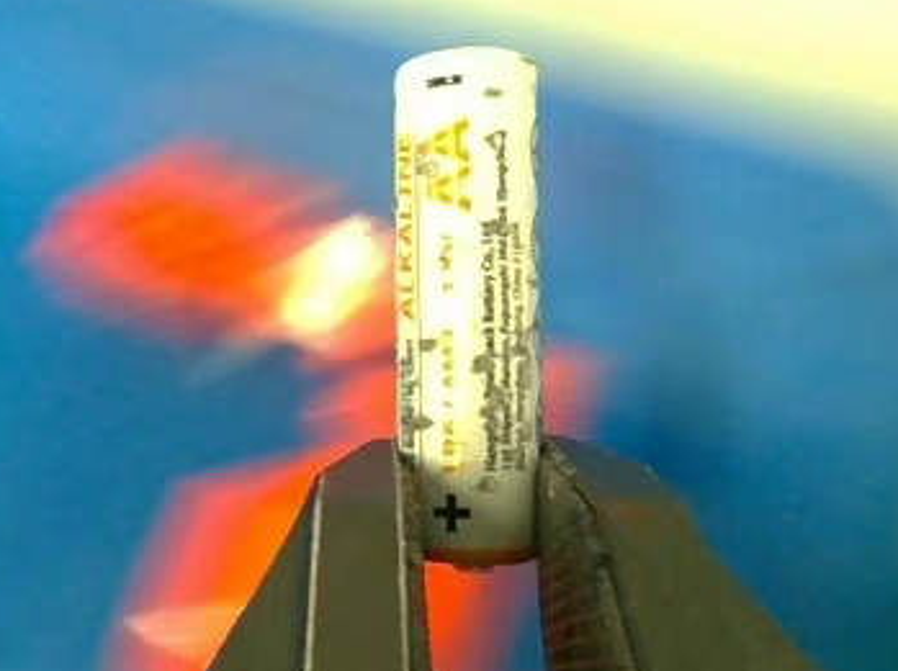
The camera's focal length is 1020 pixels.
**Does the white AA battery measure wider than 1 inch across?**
no

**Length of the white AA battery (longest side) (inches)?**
1.9

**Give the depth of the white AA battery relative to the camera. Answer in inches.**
3.8

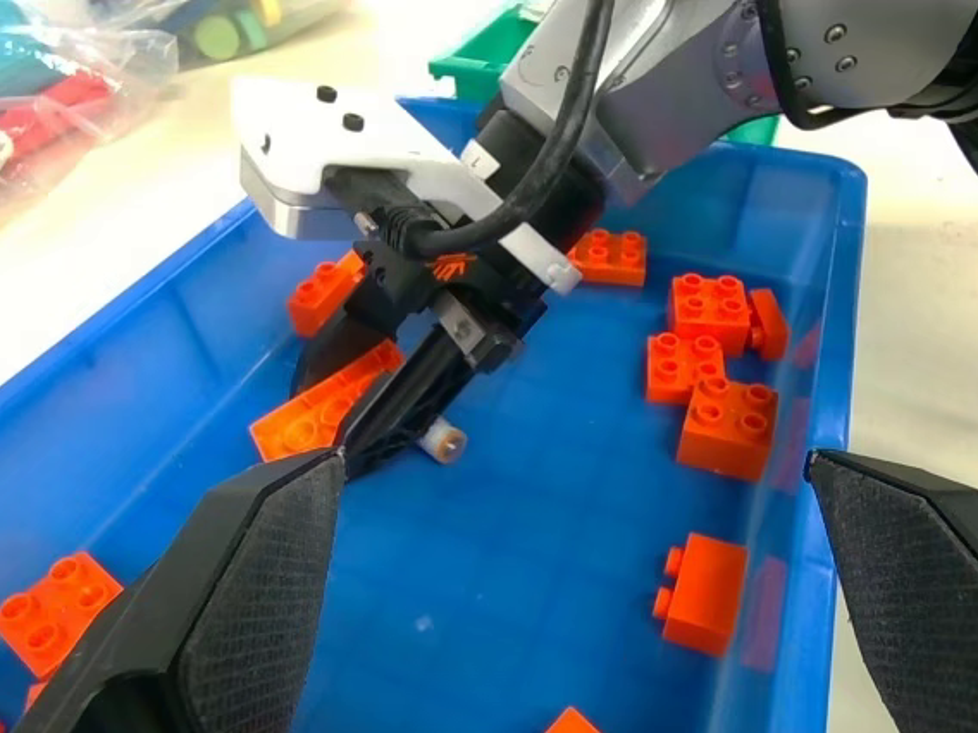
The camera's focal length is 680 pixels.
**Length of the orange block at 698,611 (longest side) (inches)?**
1.2

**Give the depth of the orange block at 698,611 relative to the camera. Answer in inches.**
7.3

